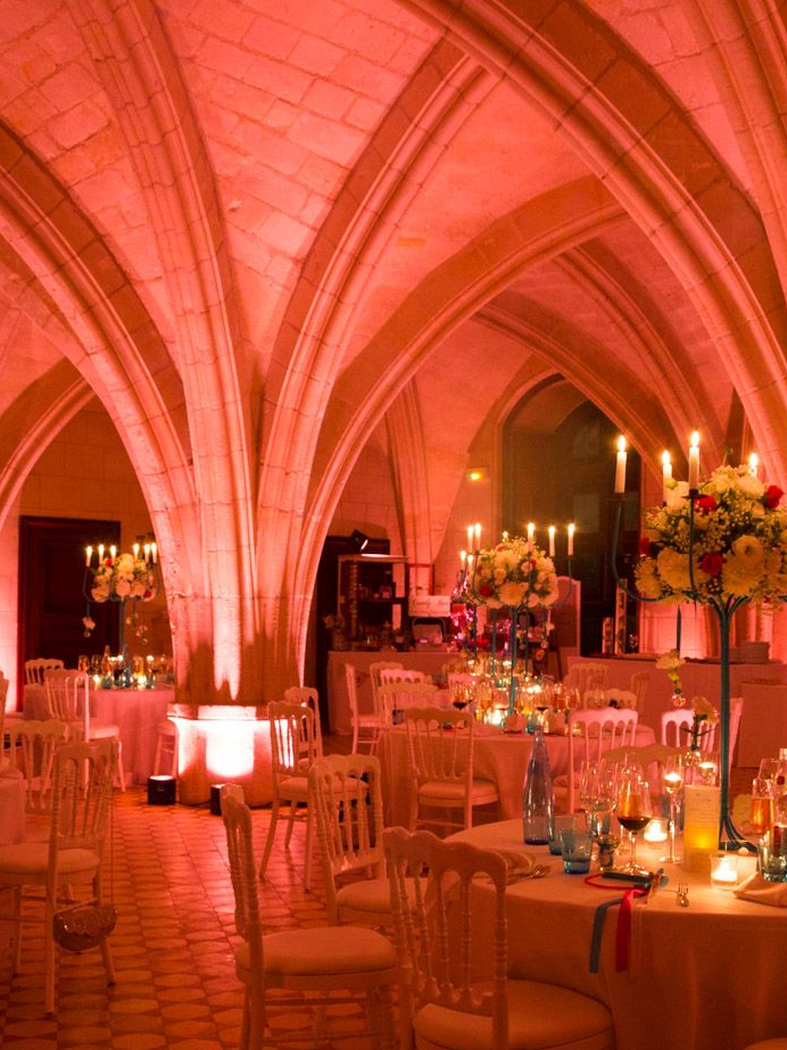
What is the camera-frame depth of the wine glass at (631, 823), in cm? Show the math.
Edge pixels: (633, 766), (633, 867)
Actual size parallel to the image plane ≈ 29.7 cm
Size in pixels = 867 − 766 = 101 px
Focal length ≈ 1310 px
Distance from the camera = focal length × actual size ÷ size in pixels = 1310 × 29.7 ÷ 101 = 385.2 cm
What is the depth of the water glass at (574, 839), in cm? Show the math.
Edge pixels: (572, 813), (582, 874)
Actual size parallel to the image plane ≈ 18.4 cm
Size in pixels = √((582 − 572)² + (874 − 813)²) = 62 px
Distance from the camera = focal length × actual size ÷ size in pixels = 1310 × 18.4 ÷ 62 = 388.8 cm
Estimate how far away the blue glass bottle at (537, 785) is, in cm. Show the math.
Edge pixels: (538, 727), (537, 845)
Actual size parallel to the image plane ≈ 39.3 cm
Size in pixels = √((538 − 537)² + (845 − 727)²) = 118 px
Distance from the camera = focal length × actual size ÷ size in pixels = 1310 × 39.3 ÷ 118 = 436.3 cm
